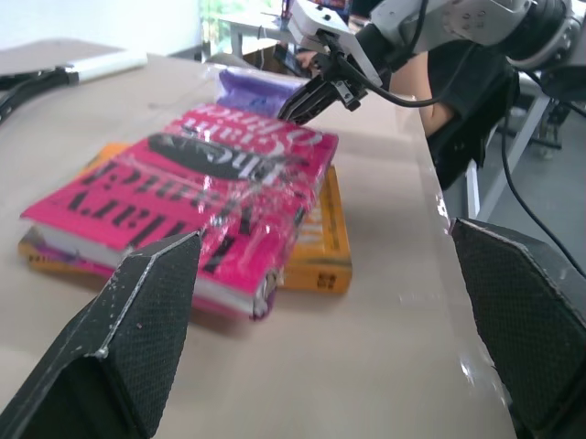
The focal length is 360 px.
### how far away is the spot at (283,84) from the camera in this shot
Answer in cm. Answer in a sentence.
The spot at (283,84) appears at a camera distance of 50.3 cm.

### Depth of the spot at (333,248) from the viewer, in cm? Answer in a sentence.
From the lens, the spot at (333,248) is about 27.2 cm away.

### Which one is more distant from the lens: the spot at (436,283) or the spot at (510,292)? Answer in a sentence.
In terms of distance to the camera, between the spot at (436,283) and the spot at (510,292) the larger belongs to the spot at (436,283).

### Camera-to-spot at (255,246) range, in cm? Answer in a sentence.
Looking through the camera, the spot at (255,246) is about 22.3 cm away.

### Camera distance of the spot at (505,329), in cm? Answer in a sentence.
The spot at (505,329) is at a depth of 7.6 cm.

### how far away is the spot at (201,96) from the camera in this shot
Answer in cm. Answer in a sentence.
From the lens, the spot at (201,96) is about 58.5 cm away.

